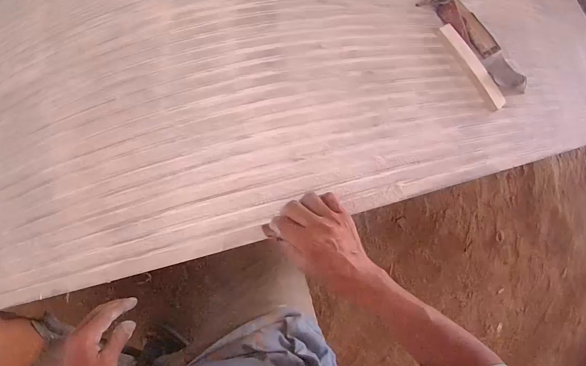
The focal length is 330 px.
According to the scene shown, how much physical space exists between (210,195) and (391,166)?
265 mm

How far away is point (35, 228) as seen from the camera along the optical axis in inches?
14.20

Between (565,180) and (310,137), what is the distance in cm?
124.1

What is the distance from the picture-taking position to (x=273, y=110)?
455mm

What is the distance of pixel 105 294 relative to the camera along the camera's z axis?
2.136 ft

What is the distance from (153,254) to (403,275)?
2.112 ft

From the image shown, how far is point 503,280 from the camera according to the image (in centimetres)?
86.5

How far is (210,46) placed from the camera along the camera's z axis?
0.46 metres

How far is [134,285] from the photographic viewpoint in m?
0.66

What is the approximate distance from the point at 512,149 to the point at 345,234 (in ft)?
1.40

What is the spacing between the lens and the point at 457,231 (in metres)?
0.84

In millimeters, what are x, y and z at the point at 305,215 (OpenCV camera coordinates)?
(14, 37, 376)

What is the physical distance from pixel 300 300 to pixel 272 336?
94 millimetres

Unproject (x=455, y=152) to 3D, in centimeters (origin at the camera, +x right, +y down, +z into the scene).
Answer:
(27.3, -5.8, 49.9)

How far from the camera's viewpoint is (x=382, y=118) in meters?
0.48

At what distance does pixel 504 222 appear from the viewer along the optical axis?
896mm

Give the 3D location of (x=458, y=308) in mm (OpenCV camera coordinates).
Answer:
(499, 353, 822)

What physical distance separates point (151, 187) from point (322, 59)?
318 millimetres
